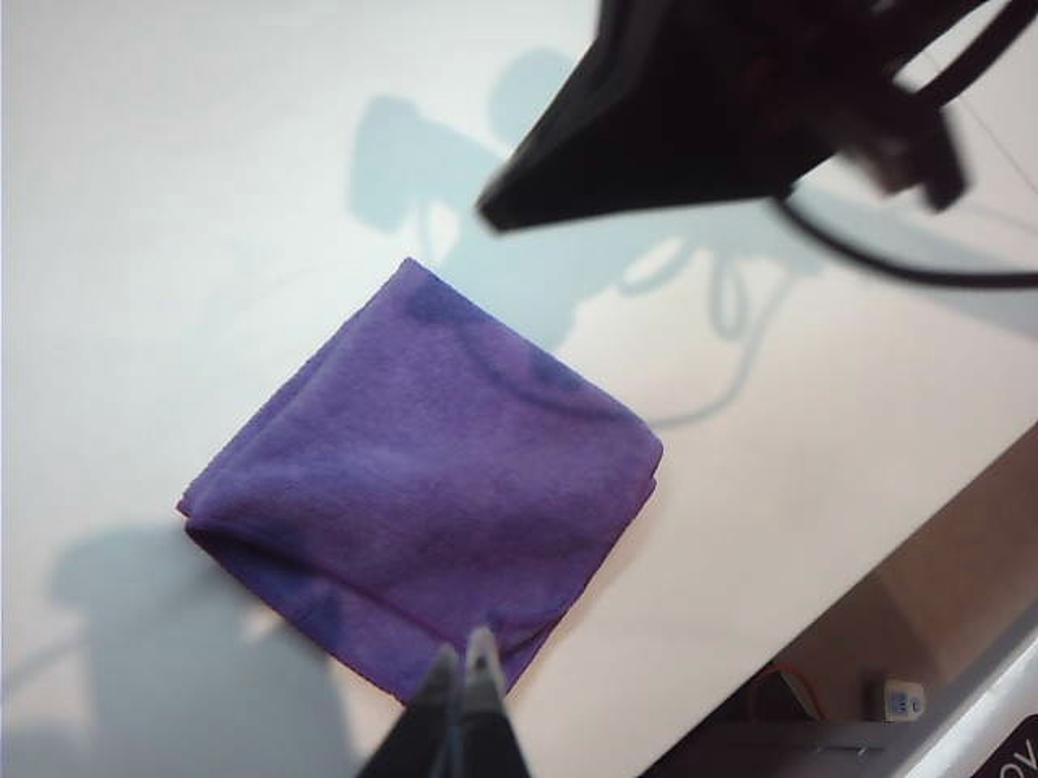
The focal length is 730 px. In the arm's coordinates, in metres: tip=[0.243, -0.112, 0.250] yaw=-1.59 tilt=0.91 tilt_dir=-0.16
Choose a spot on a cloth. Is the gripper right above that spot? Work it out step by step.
Cloth: pixel (438, 485)
Going straight down, the gripper lands at: (404, 689)
Error right in the picture ≈ 0.006 m
Error up in the picture ≈ 0.075 m
Picture right, in the arm's axes = (cos(yaw), sin(yaw)) = (cos(-1.59), sin(-1.59)) = (-0.019, -1.000)
Picture up, in the arm's axes = (-sin(yaw), cos(yaw)) = (1.000, -0.019)
Move = error right × picture right + error up × picture up = 0.006 × (-0.019, -1.000) + 0.075 × (1.000, -0.019) = (0.075, -0.007) m
Goal = tip + move = (0.243, -0.112) + (0.075, -0.007) = (0.318, -0.119) m
Distance to move = √(0.075² + (-0.007)²) = 0.075 m
Lined up (within 0.02 m)? 0.075 ≥ 0.02, so no
